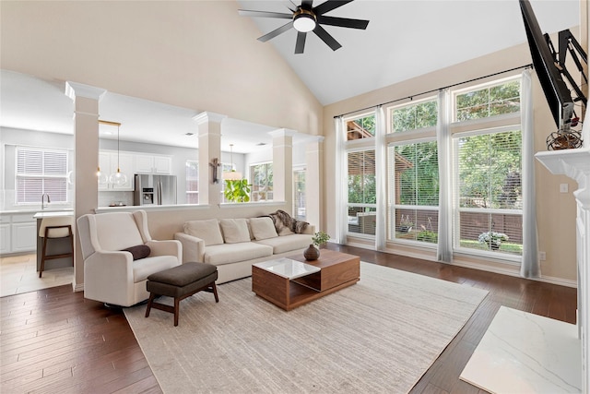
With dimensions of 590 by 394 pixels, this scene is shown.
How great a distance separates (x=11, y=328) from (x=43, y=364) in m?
0.95

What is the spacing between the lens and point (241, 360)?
200 centimetres

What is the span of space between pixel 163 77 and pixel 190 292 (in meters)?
3.34

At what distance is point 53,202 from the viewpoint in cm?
595

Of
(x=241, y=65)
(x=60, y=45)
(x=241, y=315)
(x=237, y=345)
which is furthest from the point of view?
(x=241, y=65)

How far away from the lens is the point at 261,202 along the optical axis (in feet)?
18.0

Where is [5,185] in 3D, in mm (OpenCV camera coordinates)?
(-5938, -246, 5406)

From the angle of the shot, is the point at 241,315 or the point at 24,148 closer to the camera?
the point at 241,315

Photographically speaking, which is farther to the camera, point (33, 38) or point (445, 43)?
point (445, 43)

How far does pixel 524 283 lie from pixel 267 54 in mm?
5940

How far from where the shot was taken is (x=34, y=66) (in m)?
3.12

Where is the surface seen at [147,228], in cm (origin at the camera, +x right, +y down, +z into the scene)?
(-203, 43, 362)

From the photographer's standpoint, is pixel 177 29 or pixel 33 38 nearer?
pixel 33 38

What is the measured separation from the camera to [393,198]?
18.0 ft

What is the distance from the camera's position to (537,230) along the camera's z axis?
3.78 m

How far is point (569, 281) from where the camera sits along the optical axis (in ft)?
11.6

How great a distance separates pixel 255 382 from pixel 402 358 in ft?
3.67

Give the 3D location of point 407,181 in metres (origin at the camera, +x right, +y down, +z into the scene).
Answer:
(2.25, -0.31, 5.25)

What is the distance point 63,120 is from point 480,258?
788cm

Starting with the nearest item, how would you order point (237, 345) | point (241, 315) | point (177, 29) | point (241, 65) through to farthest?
point (237, 345) → point (241, 315) → point (177, 29) → point (241, 65)

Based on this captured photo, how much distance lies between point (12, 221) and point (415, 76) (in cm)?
810

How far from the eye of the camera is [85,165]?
11.3 ft

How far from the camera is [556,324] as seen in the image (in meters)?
2.50
